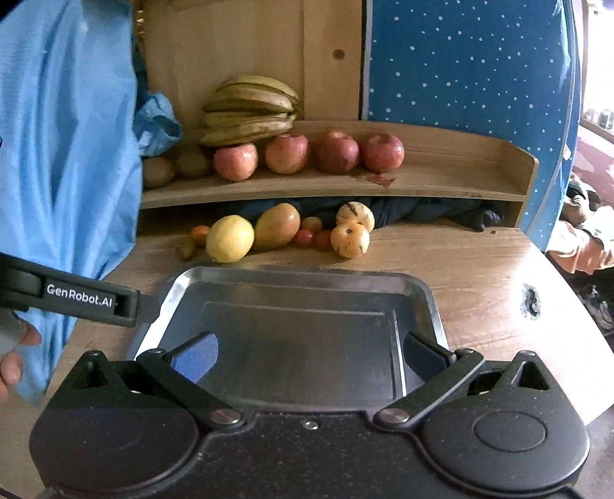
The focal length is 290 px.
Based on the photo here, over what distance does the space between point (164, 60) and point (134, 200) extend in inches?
9.33

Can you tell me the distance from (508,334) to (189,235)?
1.455 ft

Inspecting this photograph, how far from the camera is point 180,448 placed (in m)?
0.042

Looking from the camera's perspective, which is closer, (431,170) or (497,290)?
(497,290)

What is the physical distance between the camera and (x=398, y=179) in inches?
16.17

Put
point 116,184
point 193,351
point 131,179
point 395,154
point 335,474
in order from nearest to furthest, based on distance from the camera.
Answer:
point 335,474 → point 193,351 → point 116,184 → point 131,179 → point 395,154

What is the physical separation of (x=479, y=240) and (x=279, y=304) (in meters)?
0.329

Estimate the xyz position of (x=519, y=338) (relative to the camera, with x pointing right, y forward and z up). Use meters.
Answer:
(0.233, 0.251, -0.083)

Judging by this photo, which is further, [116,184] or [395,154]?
[395,154]

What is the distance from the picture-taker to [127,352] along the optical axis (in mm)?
232

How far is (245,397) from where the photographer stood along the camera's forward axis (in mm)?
213

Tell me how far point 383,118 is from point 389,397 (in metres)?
0.426

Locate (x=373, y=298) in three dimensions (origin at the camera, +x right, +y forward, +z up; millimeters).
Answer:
(68, 307, -38)

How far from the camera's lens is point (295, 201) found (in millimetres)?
389

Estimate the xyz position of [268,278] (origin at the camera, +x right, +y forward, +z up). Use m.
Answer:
(-0.048, 0.323, -0.017)

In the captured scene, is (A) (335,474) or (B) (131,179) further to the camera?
(B) (131,179)

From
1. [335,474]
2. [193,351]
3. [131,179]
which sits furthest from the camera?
[131,179]

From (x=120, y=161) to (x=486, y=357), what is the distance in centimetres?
48.3

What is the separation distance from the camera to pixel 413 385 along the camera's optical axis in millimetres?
224

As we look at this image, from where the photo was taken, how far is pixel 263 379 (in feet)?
0.753

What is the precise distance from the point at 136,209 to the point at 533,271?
59.1cm

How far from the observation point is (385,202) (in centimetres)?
41.1

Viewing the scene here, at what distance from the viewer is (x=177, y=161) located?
1.258 feet
